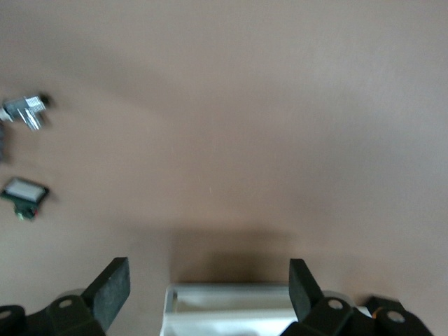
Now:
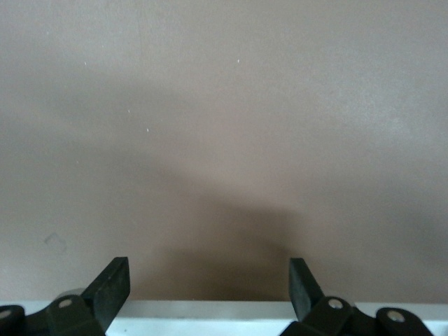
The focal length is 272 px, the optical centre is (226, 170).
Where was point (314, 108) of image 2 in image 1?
[315, 184]
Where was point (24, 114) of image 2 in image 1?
[124, 177]
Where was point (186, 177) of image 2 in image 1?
[231, 216]
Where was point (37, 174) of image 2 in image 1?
[129, 211]
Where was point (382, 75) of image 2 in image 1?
[357, 170]
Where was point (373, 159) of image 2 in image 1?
[344, 211]
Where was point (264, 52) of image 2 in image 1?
[291, 153]
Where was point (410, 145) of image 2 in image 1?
[365, 205]
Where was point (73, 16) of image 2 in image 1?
[167, 122]
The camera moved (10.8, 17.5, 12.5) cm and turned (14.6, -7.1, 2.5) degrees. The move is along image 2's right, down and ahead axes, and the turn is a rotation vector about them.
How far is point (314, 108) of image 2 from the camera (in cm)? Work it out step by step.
In image 1: (315, 184)
Lens distortion: small
Corrected for the turn = (315, 184) rotated by (-14.6, 7.1, -2.5) degrees = (362, 254)
Disparity in y = 254 - 108 = 146 px
Pixels from centre = 254 - 170 = 84 px
Depth = (focal length * move down - pixels from centre * move ahead) / disparity = (272 * 17.5 - 84 * 12.5) / 146 = (4760 - 1050) / 146 = 3710 / 146 = 25.4 cm
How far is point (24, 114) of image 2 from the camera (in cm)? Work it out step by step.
In image 1: (124, 177)
Lens distortion: small
Corrected for the turn = (124, 177) rotated by (-14.6, 7.1, -2.5) degrees = (160, 251)
Disparity in y = 251 - 114 = 137 px
Pixels from centre = 251 - 170 = 81 px
Depth = (focal length * move down - pixels from centre * move ahead) / disparity = (272 * 17.5 - 81 * 12.5) / 137 = (4760 - 1012.5) / 137 = 3747.5 / 137 = 27.4 cm
